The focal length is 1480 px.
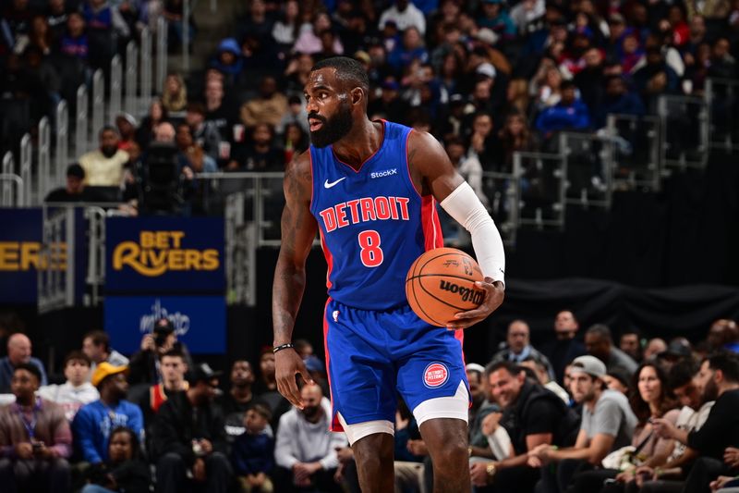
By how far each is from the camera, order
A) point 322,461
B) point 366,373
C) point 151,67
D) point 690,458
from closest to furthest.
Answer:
1. point 366,373
2. point 690,458
3. point 322,461
4. point 151,67

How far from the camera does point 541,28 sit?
22.3 metres

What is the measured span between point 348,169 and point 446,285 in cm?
90

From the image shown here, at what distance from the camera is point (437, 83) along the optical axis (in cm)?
2033

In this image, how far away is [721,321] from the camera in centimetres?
1545

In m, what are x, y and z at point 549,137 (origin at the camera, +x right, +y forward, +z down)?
(2.27, 18.70, -1.38)

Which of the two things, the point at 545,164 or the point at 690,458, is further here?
the point at 545,164

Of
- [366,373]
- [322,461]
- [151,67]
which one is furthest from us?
[151,67]

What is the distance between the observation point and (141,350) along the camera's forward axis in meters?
15.0

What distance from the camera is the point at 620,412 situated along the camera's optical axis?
12.1 meters

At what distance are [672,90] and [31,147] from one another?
8.89 meters

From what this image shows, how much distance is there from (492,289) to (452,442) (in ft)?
2.50

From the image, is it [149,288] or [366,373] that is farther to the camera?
[149,288]

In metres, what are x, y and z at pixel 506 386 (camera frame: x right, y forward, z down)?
(1.16, 12.54, 1.18)

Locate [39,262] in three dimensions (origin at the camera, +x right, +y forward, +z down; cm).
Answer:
(-377, 1691, 18)

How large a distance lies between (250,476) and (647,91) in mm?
9356

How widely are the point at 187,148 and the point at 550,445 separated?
7439 mm

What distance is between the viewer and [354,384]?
7.36 meters

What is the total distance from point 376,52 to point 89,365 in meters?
8.56

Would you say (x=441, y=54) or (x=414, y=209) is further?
(x=441, y=54)

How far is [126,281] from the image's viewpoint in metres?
15.9

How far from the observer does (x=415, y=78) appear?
66.9ft

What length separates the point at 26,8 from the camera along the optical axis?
22.5 m
